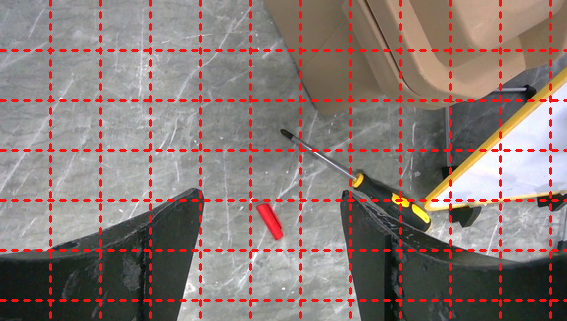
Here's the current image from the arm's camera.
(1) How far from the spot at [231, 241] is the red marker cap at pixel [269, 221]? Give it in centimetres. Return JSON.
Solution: {"value_cm": 4.5}
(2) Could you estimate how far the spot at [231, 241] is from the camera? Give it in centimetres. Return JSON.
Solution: {"value_cm": 29.9}
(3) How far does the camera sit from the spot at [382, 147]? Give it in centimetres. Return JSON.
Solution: {"value_cm": 34.4}
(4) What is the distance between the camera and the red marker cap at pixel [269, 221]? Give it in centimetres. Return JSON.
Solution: {"value_cm": 30.0}
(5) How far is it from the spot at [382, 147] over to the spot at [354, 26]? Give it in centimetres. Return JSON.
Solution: {"value_cm": 20.5}
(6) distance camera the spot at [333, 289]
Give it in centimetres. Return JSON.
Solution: {"value_cm": 32.4}
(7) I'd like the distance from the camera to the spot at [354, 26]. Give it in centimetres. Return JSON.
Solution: {"value_cm": 16.4}
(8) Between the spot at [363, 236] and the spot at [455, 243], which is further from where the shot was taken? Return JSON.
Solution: {"value": "spot at [455, 243]"}
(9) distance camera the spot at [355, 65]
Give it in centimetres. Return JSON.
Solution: {"value_cm": 20.8}
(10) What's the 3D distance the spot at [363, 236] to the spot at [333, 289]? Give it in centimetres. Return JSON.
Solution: {"value_cm": 24.6}
